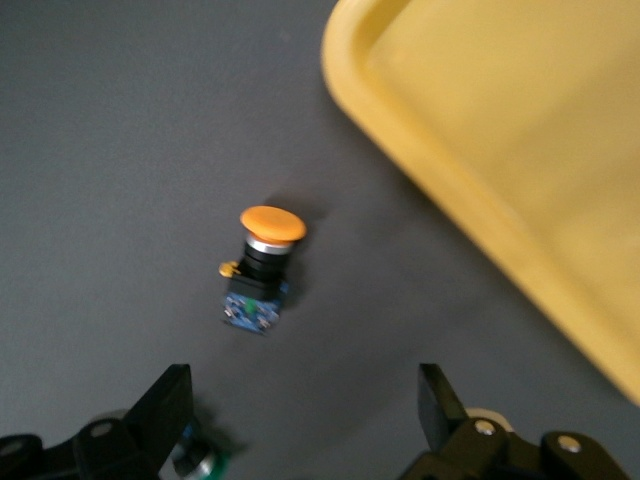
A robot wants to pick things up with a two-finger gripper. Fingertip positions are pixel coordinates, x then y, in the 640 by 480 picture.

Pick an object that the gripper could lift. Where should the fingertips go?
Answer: [[213, 249], [305, 277]]

